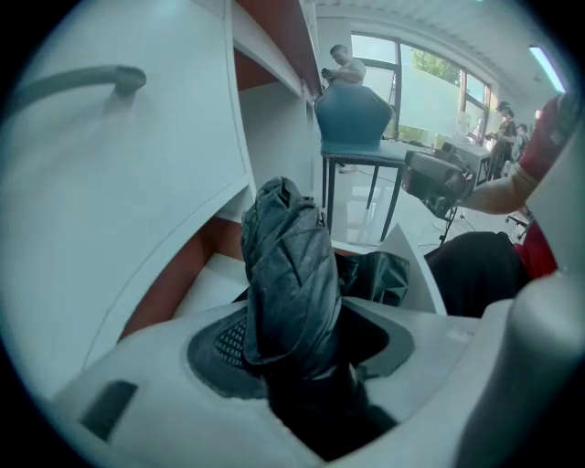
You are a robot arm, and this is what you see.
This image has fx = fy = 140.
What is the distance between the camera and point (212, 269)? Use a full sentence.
From where the picture was taken, point (212, 269) is about 225 millimeters away.

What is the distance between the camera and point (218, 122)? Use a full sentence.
From where the picture was taken, point (218, 122) is about 96 millimeters away.

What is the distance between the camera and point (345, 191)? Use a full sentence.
From where the picture was taken, point (345, 191) is about 1254 millimeters away.

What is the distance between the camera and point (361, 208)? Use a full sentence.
From where the picture was taken, point (361, 208) is about 1064 millimeters away.

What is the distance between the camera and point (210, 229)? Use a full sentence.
From where the picture was taken, point (210, 229) is about 214 millimeters away.

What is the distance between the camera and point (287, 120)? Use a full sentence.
From where the picture was taken, point (287, 120) is about 481 millimeters away.

